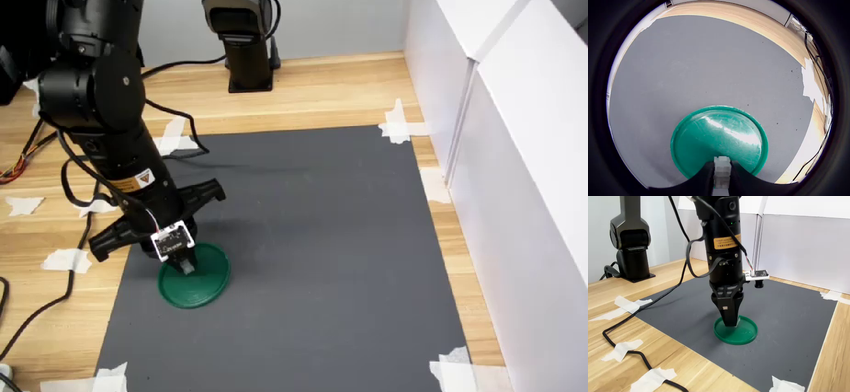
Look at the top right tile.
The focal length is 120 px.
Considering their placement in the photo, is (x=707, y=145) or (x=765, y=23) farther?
(x=765, y=23)

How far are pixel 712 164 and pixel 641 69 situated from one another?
13.6cm

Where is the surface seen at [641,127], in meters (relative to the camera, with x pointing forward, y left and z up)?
(0.094, 0.090, -0.030)

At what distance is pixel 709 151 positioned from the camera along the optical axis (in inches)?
3.47

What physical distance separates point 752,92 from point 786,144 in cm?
6.7

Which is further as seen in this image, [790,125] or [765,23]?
[765,23]

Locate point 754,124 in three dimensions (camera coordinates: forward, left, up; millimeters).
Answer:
(91, -28, -19)

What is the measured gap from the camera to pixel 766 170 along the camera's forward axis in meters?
0.086

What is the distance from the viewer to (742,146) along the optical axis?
0.089 metres

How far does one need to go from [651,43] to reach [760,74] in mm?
154

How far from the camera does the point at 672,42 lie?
0.364 feet

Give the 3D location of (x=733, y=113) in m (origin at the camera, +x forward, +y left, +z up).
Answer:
(0.093, -0.010, -0.010)

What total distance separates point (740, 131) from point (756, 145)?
20mm

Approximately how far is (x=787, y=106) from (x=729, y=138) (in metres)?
0.066

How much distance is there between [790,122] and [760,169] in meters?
0.057

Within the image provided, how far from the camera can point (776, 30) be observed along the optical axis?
0.385 feet

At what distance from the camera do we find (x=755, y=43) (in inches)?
4.32

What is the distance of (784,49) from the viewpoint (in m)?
0.110

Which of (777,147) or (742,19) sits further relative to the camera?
(742,19)

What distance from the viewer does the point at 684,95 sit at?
100mm

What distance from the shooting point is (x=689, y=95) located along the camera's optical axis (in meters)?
0.100
